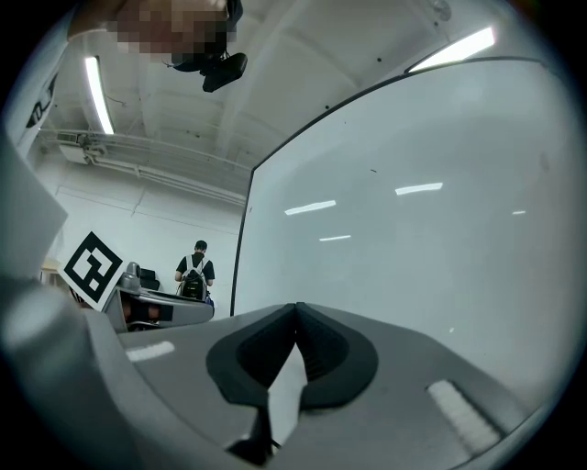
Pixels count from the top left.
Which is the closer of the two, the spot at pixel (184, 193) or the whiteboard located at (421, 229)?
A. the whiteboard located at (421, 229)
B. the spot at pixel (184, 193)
A.

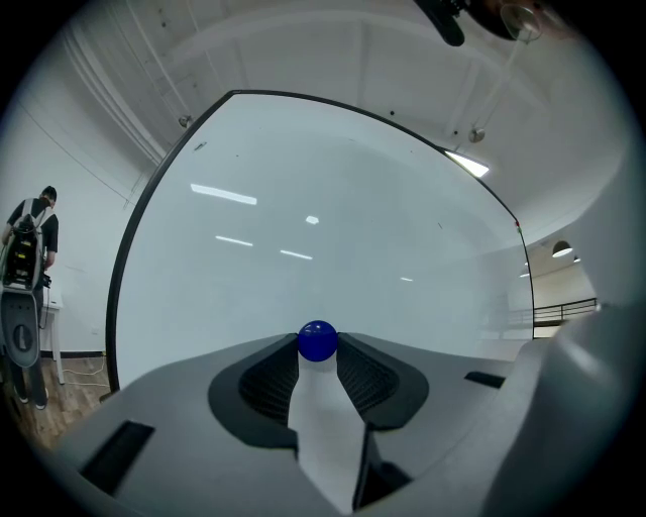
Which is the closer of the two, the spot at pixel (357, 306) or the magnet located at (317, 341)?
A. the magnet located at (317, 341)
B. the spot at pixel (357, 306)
A.

